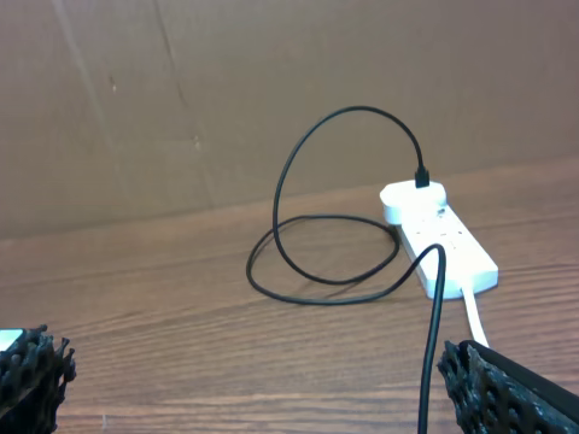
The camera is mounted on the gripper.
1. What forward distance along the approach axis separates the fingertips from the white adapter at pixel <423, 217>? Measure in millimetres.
approx. 323 millimetres
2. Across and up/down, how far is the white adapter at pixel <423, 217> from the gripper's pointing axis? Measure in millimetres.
right by 176 millimetres, then down by 111 millimetres
